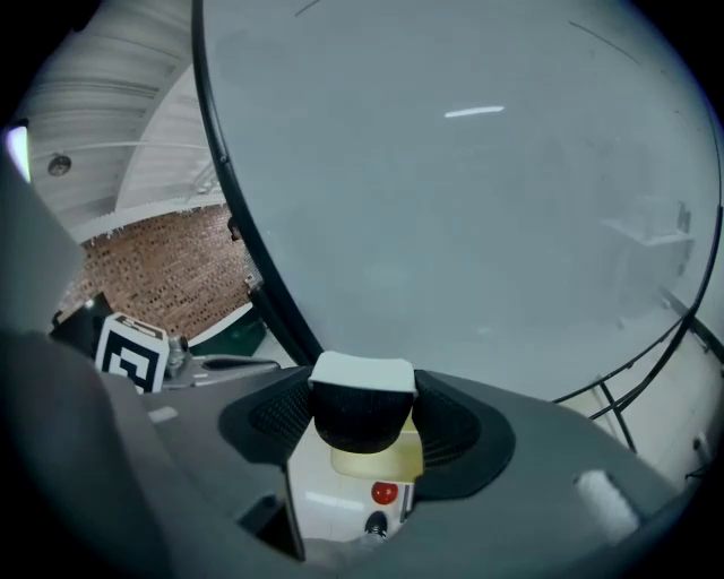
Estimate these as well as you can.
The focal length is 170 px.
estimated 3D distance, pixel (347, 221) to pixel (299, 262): 0.049 m
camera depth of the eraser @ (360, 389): 0.071 m
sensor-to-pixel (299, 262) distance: 0.122 m
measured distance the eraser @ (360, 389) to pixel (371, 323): 0.068 m
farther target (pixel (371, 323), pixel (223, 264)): pixel (223, 264)
